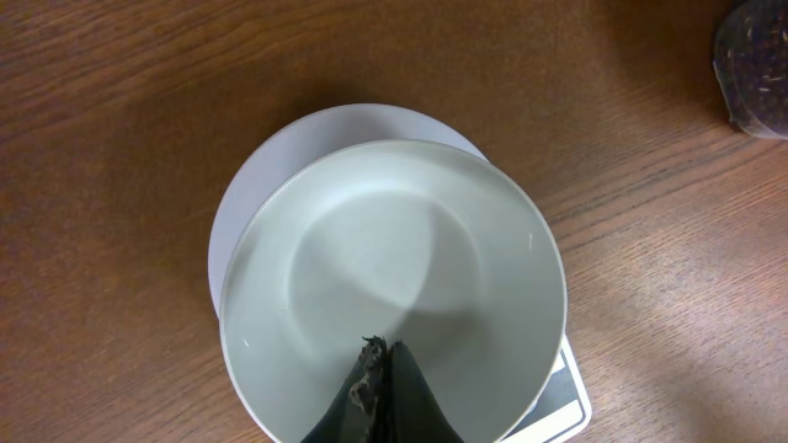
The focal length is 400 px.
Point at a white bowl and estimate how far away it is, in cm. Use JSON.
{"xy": [395, 247], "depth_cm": 18.1}
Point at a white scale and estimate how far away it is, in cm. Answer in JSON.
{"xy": [342, 127], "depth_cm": 17.6}
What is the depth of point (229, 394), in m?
0.215
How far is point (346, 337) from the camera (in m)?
0.180
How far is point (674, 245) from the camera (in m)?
0.246
